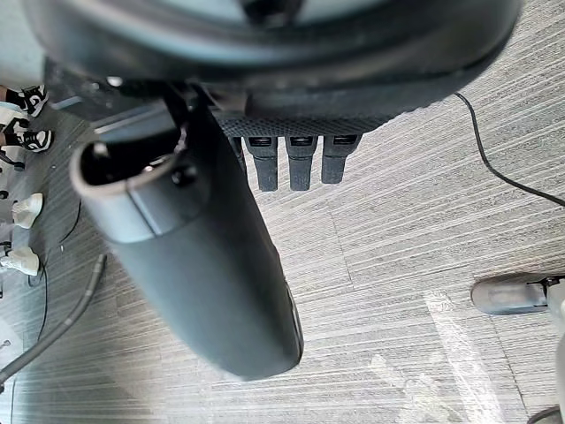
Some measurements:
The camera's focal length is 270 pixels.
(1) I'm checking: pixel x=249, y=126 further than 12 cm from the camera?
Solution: No.
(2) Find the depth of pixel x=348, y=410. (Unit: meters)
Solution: Around 0.621 m.
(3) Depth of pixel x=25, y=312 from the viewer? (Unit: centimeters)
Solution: Around 151.7 cm.
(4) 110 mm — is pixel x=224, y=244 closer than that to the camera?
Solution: Yes.
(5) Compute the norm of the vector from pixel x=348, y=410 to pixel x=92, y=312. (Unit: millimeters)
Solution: Around 1161 mm.
